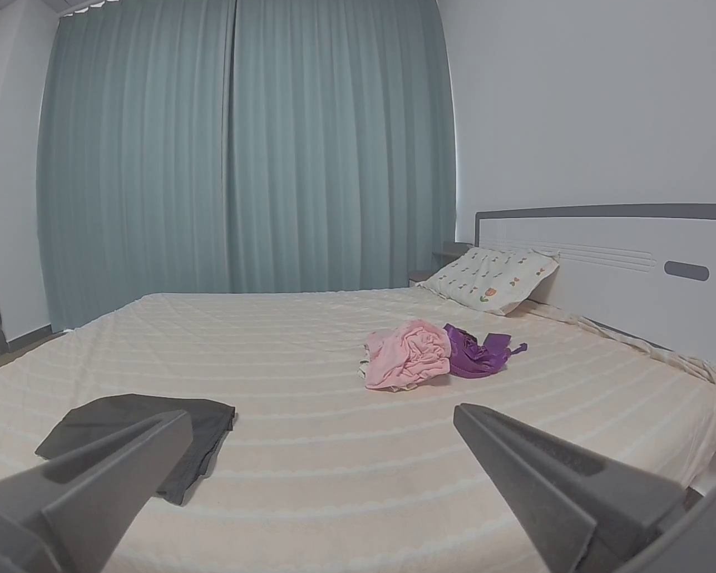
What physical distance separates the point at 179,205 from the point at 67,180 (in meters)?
1.056

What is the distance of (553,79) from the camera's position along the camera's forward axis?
985mm

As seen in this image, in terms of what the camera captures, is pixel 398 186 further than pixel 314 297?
Yes

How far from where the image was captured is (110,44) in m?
1.268

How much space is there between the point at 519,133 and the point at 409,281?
120.5cm

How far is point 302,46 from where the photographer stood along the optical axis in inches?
63.59

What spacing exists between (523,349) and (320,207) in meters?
1.453

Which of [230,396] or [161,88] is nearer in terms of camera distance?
[230,396]

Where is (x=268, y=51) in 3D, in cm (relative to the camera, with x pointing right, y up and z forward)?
(-57.1, 163.8, 157.8)

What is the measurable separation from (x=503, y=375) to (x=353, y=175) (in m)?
1.550

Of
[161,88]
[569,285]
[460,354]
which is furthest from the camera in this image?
[161,88]

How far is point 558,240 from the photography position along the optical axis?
1112 millimetres

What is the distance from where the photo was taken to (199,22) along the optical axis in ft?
4.611

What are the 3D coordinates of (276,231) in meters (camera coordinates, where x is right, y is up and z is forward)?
(-0.530, 0.359, 1.827)

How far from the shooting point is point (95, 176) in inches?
58.82

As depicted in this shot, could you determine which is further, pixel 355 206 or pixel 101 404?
pixel 355 206

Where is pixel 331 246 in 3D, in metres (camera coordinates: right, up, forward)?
(-0.175, 0.268, 1.914)

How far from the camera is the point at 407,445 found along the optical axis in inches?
18.35

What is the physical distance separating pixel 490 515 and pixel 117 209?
2430 millimetres

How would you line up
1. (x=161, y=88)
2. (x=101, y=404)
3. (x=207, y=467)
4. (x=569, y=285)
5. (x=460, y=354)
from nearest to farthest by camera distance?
1. (x=207, y=467)
2. (x=101, y=404)
3. (x=460, y=354)
4. (x=569, y=285)
5. (x=161, y=88)

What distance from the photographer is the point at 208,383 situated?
621 millimetres

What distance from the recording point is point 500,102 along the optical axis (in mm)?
1376

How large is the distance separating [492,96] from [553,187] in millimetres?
724
